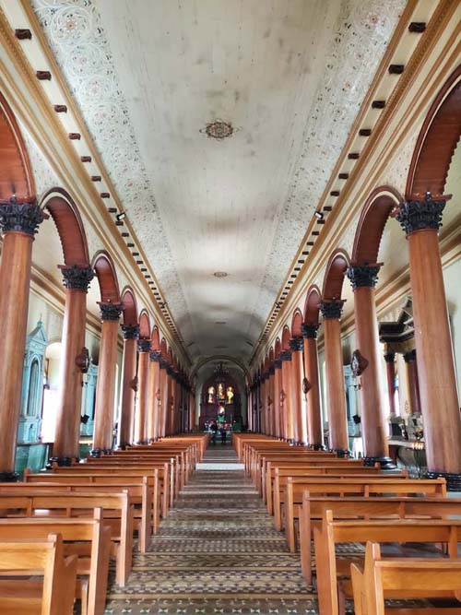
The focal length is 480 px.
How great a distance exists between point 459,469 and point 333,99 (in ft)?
17.0

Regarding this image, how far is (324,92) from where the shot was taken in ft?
22.6

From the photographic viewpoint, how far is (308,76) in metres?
6.57

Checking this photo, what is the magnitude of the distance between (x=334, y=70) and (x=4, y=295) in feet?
16.9

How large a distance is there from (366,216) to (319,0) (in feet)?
11.5

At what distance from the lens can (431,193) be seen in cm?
627

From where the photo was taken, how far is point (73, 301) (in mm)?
8492

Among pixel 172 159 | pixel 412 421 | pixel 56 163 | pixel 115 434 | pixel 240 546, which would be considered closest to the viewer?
pixel 240 546

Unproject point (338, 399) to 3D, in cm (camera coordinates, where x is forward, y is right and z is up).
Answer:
(1040, 233, -198)

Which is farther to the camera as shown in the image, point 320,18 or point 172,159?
point 172,159

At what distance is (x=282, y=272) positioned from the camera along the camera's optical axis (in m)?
14.7

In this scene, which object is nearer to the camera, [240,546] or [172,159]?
[240,546]

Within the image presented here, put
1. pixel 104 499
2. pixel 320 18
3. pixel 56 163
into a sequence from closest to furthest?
pixel 104 499
pixel 320 18
pixel 56 163

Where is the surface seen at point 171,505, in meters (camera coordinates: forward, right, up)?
(7.04, -0.85, -2.89)

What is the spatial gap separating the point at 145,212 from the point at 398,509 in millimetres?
8595

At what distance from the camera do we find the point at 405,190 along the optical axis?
21.1 ft

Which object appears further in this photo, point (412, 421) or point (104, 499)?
point (412, 421)

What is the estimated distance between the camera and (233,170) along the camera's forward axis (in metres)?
9.21

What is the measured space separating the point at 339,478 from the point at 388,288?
971 cm

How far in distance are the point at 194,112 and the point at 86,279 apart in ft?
11.4

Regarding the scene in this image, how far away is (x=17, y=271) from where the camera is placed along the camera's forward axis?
19.7 feet

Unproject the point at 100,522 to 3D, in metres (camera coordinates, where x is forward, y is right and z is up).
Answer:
(2.91, -0.79, -1.29)

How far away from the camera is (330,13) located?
18.2ft
